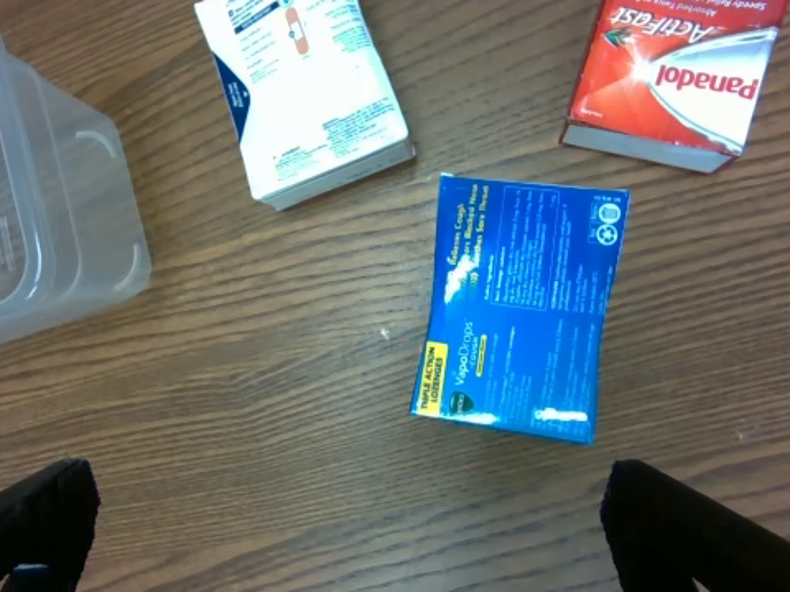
<question>Tell me whether the jaws would still fall short of the red Panadol box at (670, 81) once pushed 30 centimeters along their axis.</question>
<answer>No</answer>
<question>what's the in-plane offset to the red Panadol box at (670, 81) from the tool tip's line
Report lengths in centimeters. Answer in a sentence.</question>
<answer>For a straight-on approach to the red Panadol box at (670, 81), shift the end effector 13.7 centimeters to the right and 6.0 centimeters up.</answer>
<question>What forward distance along the gripper's pointing direction separates the fingertips from the blue box at (529, 237), in centimeters? Answer in a sentence.</question>
<answer>The axial distance from the jaws to the blue box at (529, 237) is 15.1 centimeters.</answer>
<question>Tell me the sideways distance I'd have to cover to line up with the blue box at (529, 237). Report lengths in centimeters. Answer in a sentence.</question>
<answer>To line the gripper up with the blue box at (529, 237), it needs to move 8.1 centimeters to the right.</answer>
